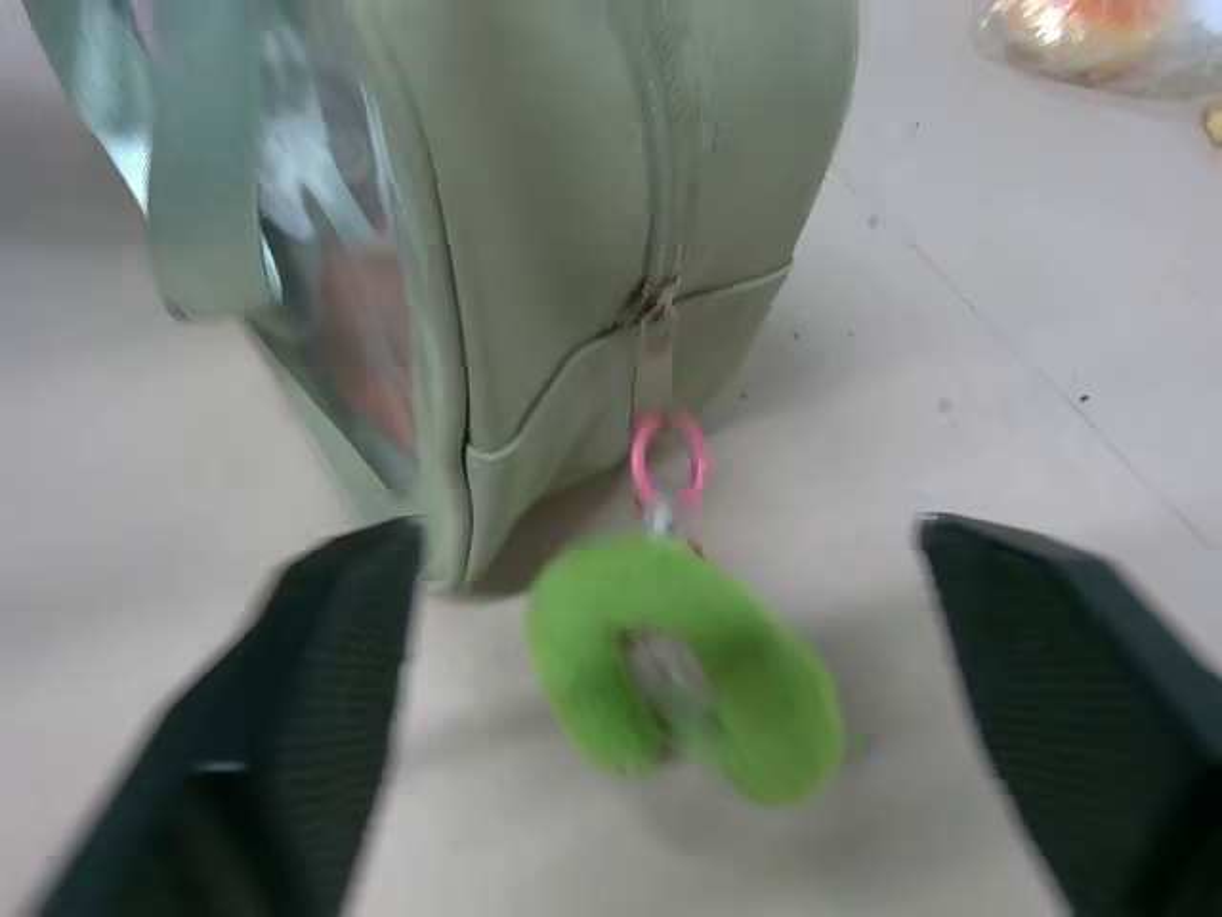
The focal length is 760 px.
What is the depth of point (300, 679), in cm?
6.4
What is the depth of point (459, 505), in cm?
15.3
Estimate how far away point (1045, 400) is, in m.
0.253
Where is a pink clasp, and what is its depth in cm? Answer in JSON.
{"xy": [652, 425], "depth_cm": 18.6}
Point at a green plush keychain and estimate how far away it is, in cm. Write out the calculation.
Location: (625, 669)
Endpoints: (550, 699), (748, 593)
Size in pixels = √((748 − 550)² + (699 − 593)²) = 225 px
Actual size ≈ 4.6 cm
Distance = focal length × actual size ÷ size in pixels = 760 × 4.6 ÷ 225 = 15.5 cm
